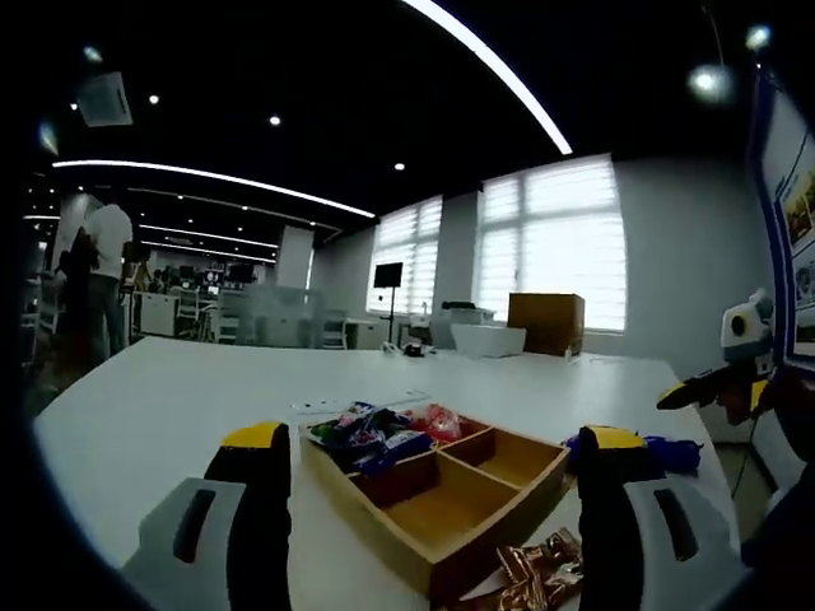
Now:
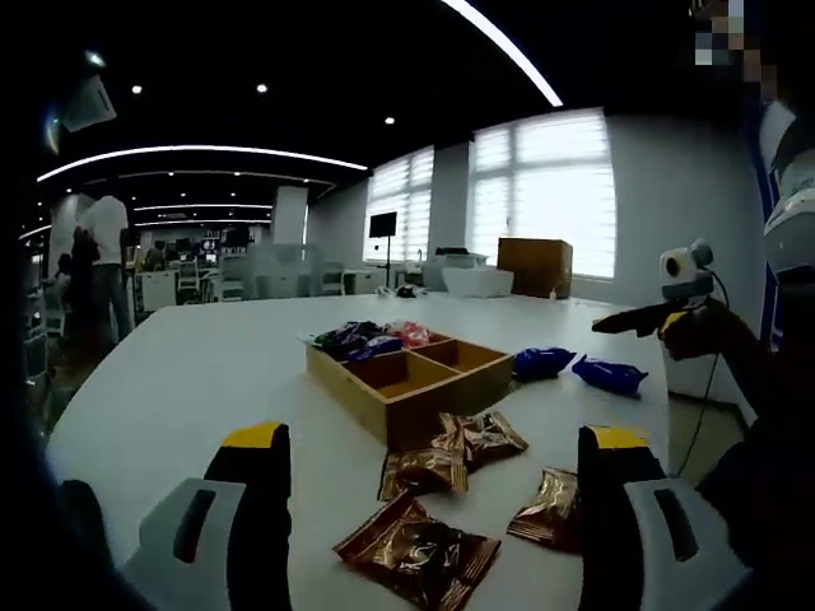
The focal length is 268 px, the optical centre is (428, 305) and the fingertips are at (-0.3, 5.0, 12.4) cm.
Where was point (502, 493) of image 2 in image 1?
out of view
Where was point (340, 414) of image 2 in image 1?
[347, 532]
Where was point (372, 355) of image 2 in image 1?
[392, 462]
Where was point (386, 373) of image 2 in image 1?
[410, 482]
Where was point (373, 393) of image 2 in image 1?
[406, 544]
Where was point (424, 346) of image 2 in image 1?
[457, 443]
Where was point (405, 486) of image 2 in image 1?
out of view
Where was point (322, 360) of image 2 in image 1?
[323, 464]
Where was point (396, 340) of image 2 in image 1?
[422, 436]
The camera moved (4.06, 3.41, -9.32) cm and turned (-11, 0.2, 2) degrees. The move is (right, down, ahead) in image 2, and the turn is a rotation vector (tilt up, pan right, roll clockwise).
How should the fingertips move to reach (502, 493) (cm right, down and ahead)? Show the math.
In image 1: out of view, so can't triangulate
Depth ≈ 15.8 cm
Right of the camera ≈ 5.5 cm
Down from the camera ≈ 14.0 cm
From the fingertips = (right, down, depth) - fingertips = (5.5, 14.0, 15.8) - (-0.3, 5.0, 12.4) = (5.8, 9.0, 3.4) cm
Between the fingers? no
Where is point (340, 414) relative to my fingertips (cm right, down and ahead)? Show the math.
In image 1: (347, 532)
Lens distortion: too large to triangulate
Depth ≈ 25.7 cm
Right of the camera ≈ -9.3 cm
Down from the camera ≈ 11.5 cm
From the fingertips = (right, down, depth) - fingertips = (-9.3, 11.5, 25.7) - (-0.3, 5.0, 12.4) = (-9.0, 6.5, 13.3) cm
Between the fingers? no
